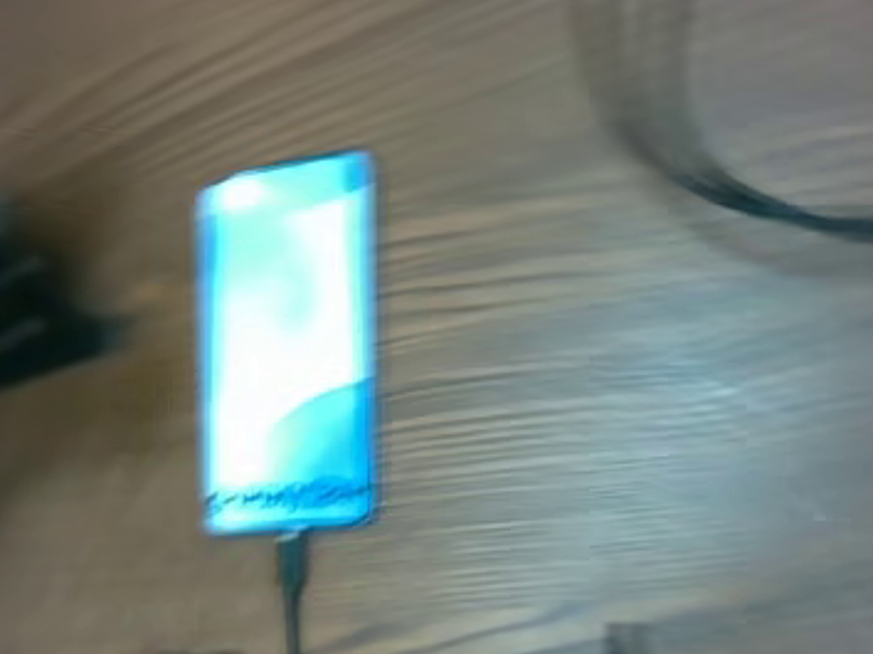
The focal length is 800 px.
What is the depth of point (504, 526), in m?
0.307
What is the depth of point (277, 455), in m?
0.336
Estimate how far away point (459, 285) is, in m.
0.326
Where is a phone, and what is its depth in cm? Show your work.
Pixel: (287, 215)
Endpoints: (286, 164), (286, 531)
Apparent size = 531 - 164 = 367 px
Real size ≈ 16.0 cm
Depth = focal length × real size / apparent size = 800 × 16.0 / 367 = 34.9 cm
